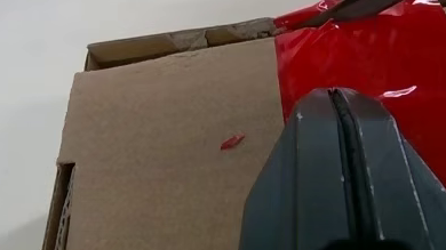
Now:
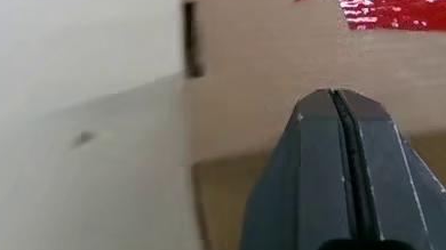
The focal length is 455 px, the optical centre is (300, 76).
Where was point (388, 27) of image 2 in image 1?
hidden
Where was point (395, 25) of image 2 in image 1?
hidden
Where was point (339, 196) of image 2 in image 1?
on the gripper
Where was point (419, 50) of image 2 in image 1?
hidden
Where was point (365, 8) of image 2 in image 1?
hidden
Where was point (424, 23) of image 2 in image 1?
hidden
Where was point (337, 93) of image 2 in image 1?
on the gripper
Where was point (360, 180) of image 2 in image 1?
on the gripper
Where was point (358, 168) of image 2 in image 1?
on the gripper
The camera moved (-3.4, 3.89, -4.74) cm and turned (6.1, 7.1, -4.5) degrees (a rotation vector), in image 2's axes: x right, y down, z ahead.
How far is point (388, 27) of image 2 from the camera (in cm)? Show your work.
In image 1: hidden, so can't triangulate
Depth ≈ 13.4 cm
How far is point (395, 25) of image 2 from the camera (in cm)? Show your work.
In image 1: hidden, so can't triangulate
Depth ≈ 13.5 cm
